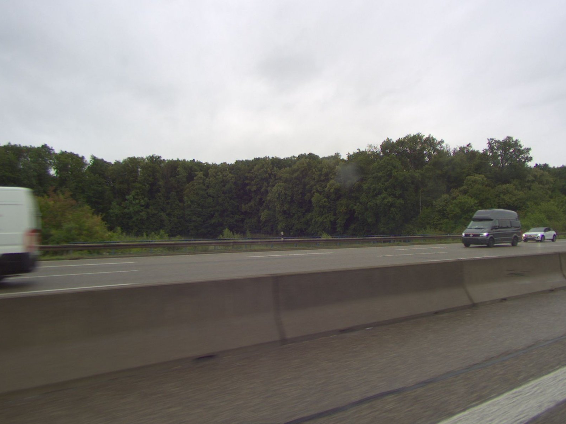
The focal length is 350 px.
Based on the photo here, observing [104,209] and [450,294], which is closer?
[450,294]

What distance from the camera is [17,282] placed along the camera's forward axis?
27.9 feet

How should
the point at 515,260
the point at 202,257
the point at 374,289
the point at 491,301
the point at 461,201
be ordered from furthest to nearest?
the point at 461,201 > the point at 202,257 > the point at 515,260 > the point at 491,301 > the point at 374,289

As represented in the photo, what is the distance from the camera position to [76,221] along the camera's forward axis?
9099 millimetres

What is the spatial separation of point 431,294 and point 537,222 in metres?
69.4

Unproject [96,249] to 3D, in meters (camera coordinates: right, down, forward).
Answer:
(-5.05, 0.97, 9.28)

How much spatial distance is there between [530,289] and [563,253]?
2336mm

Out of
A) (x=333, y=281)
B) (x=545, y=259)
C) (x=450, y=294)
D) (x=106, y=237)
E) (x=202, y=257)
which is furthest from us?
(x=202, y=257)

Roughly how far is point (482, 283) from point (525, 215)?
232 feet

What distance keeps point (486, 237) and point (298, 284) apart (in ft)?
92.2

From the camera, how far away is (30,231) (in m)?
8.53

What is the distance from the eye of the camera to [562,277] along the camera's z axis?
8499 mm

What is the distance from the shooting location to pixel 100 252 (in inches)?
375

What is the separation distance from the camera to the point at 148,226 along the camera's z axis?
32.7 feet

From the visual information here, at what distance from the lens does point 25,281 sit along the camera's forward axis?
344 inches

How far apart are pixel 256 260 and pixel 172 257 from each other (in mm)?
4847

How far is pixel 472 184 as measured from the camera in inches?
3146

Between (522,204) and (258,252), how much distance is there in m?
81.4

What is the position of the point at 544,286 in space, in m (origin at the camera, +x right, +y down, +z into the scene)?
(5.75, 1.58, 7.85)

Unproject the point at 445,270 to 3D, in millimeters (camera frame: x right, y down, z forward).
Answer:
(2899, 1001, 6318)

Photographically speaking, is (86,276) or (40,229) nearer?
(40,229)

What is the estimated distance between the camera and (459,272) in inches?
256
